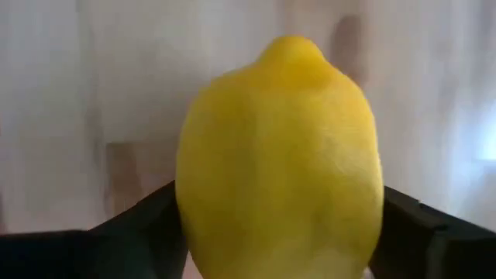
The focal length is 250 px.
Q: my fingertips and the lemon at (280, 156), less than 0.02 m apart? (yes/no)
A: No
